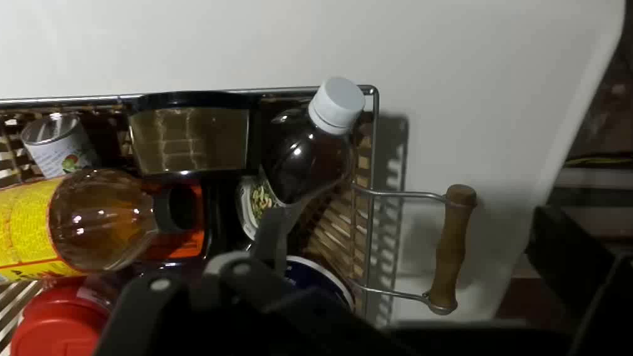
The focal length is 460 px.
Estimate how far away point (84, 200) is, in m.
0.290
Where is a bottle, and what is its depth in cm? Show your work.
Pixel: (70, 225)
Edges: (58, 177), (76, 276)
Span in pixels = sqrt((76 - 58)**2 + (276 - 177)**2) = 101 px
True span ~ 6.4 cm
Distance = focal length * true span / span in pixels = 460 * 6.4 / 101 = 29.1 cm
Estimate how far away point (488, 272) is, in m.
0.514
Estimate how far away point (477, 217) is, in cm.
47.5
